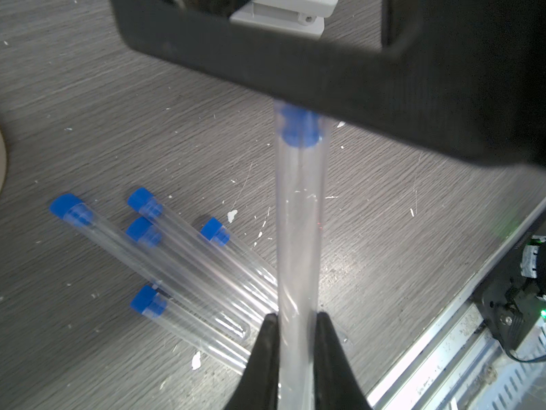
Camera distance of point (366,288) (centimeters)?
around 21.6 cm
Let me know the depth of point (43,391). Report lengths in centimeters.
around 16.2 cm
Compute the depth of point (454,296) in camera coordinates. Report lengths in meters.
around 0.236 m
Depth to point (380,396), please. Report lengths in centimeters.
around 20.8 cm
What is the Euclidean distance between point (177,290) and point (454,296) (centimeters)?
around 27.6 cm
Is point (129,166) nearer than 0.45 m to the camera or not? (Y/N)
Y
